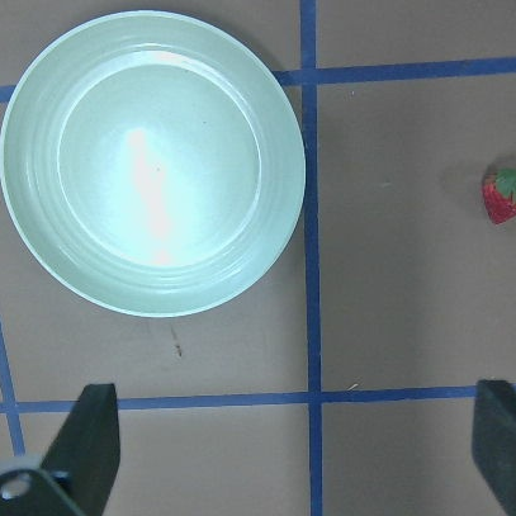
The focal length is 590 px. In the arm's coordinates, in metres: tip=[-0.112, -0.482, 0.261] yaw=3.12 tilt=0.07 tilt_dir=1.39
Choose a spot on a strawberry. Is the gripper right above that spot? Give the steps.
Strawberry: pixel (509, 190)
Going straight down, the gripper lands at: (281, 210)
Gap right in the image ≈ 0.145 m
Gap up in the image ≈ 0.012 m
Image right, in the arm's axes = (cos(yaw), sin(yaw)) = (cos(3.12), sin(3.12)) = (-1.000, 0.022)
Image up, in the arm's axes = (-sin(yaw), cos(yaw)) = (-0.022, -1.000)
Move = gap right × image right + gap up × image up = 0.145 × (-1.000, 0.022) + 0.012 × (-0.022, -1.000) = (-0.145, -0.009) m
Goal = tip + move = (-0.112, -0.482) + (-0.145, -0.009) = (-0.257, -0.491) m
Distance to move = √((-0.145)² + (-0.009)²) = 0.145 m
Lined up (within 0.02 m)? 0.145 ≥ 0.02, so no
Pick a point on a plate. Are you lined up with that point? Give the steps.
Plate: pixel (154, 148)
Going straight down, the gripper lands at: (281, 210)
Gap right in the image ≈ -0.084 m
Gap up in the image ≈ 0.040 m
Image right, in the arm's axes = (cos(yaw), sin(yaw)) = (cos(3.12), sin(3.12)) = (-1.000, 0.022)
Image up, in the arm's axes = (-sin(yaw), cos(yaw)) = (-0.022, -1.000)
Move = gap right × image right + gap up × image up = -0.084 × (-1.000, 0.022) + 0.040 × (-0.022, -1.000) = (0.083, -0.042) m
Goal = tip + move = (-0.112, -0.482) + (0.083, -0.042) = (-0.029, -0.524) m
Distance to move = √(0.083² + (-0.042)²) = 0.093 m
Lined up (within 0.02 m)? 0.093 ≥ 0.02, so no
